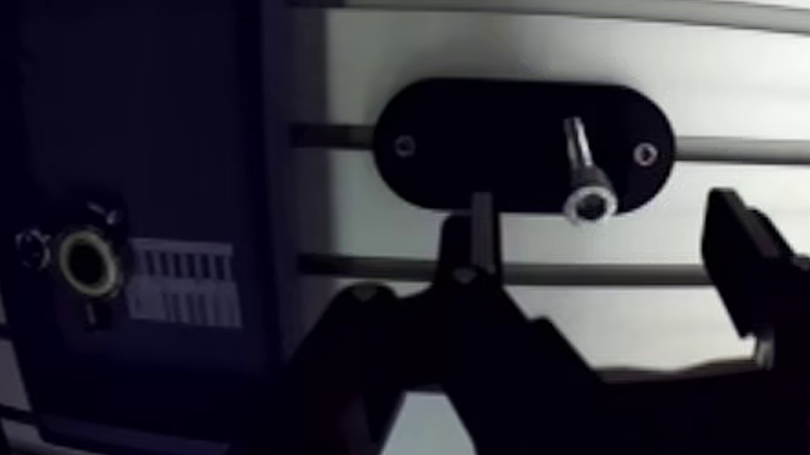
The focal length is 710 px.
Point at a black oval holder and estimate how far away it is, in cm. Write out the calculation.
Position in the image: (467, 139)
Endpoints: (373, 141), (673, 152)
Span in pixels = sqrt((673 - 373)^2 + (152 - 141)^2) = 300 px
True span: about 10.4 cm
Depth = focal length * true span / span in pixels = 710 * 10.4 / 300 = 24.6 cm
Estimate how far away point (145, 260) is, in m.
0.252
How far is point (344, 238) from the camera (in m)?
0.257
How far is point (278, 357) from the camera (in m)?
0.258
